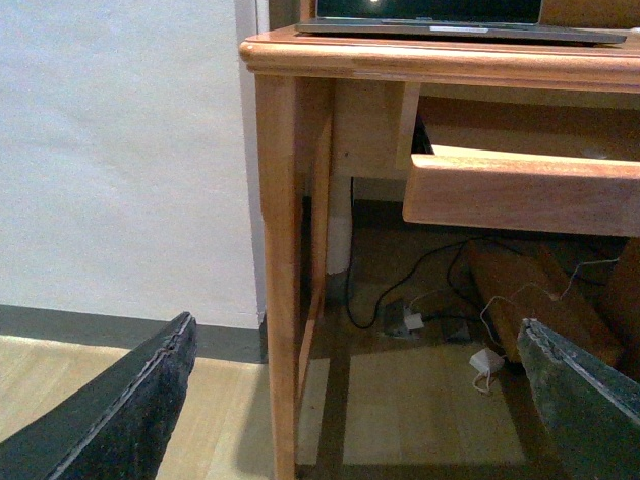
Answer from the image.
The camera depth at the square desk leg at column 278, row 282 is 0.468 m.
The depth of the pale plank floor at column 76, row 362 is 0.940 m.
Going straight from the pale plank floor at column 76, row 362 to the square desk leg at column 278, row 282 covers 0.742 m.
